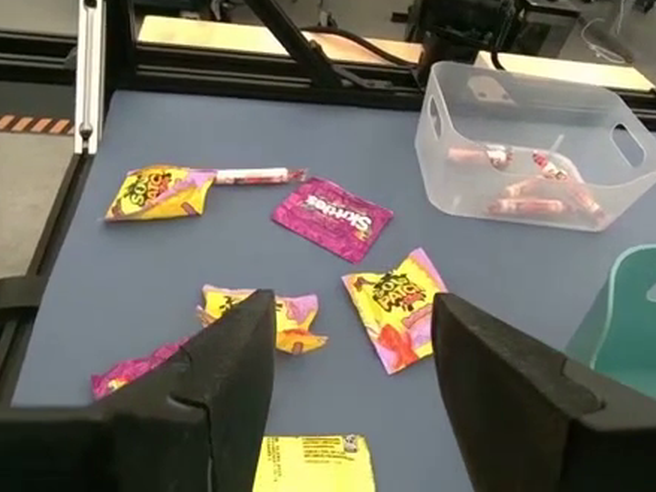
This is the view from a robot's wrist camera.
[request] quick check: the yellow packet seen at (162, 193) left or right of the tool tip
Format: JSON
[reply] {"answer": "left"}
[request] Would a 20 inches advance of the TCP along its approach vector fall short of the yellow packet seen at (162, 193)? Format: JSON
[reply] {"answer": false}
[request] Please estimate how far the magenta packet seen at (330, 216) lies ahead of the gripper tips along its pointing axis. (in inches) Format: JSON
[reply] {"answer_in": 11.2}
